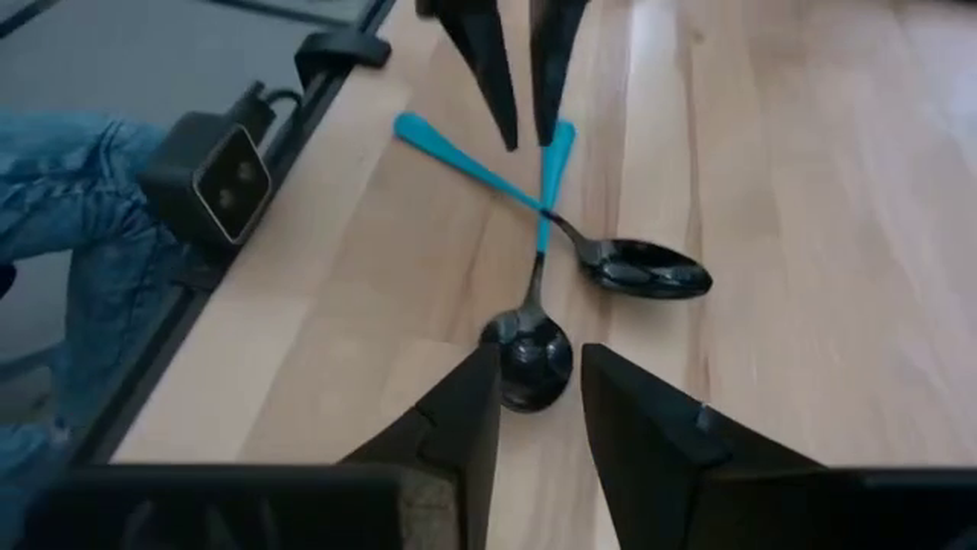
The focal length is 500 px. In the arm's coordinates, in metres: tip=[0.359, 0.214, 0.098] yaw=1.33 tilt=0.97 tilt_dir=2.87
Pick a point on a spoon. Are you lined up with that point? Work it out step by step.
Spoon: pixel (635, 268)
Where the gripper would land, going straight down: (507, 476)
Gap right in the image ≈ 0.061 m
Gap up in the image ≈ 0.090 m
Image right, in the arm's axes = (cos(yaw), sin(yaw)) = (cos(1.33), sin(1.33)) = (0.238, 0.971)
Image up, in the arm's axes = (-sin(yaw), cos(yaw)) = (-0.971, 0.238)
Move = gap right * image right + gap up * image up = 0.061 * (0.238, 0.971) + 0.090 * (-0.971, 0.238) = (-0.073, 0.081) m
New position = tip + move = (0.359, 0.214) + (-0.073, 0.081) = (0.286, 0.295) m
Distance to move = sqrt((-0.073)^2 + 0.081^2) = 0.109 m
Lined up (within 0.02 m)? 0.109 >= 0.02, so no
